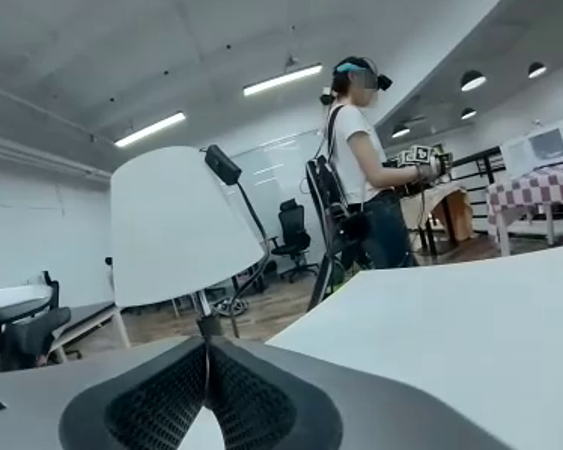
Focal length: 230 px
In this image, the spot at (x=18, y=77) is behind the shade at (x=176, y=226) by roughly 1.13 meters.
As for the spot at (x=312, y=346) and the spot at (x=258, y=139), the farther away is the spot at (x=258, y=139).
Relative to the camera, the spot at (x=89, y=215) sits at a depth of 3.35 meters.
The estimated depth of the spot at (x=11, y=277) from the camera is 1.55 meters.
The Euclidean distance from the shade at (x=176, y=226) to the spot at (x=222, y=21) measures 3.73 meters.
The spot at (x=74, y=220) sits 2.96 meters from the camera.
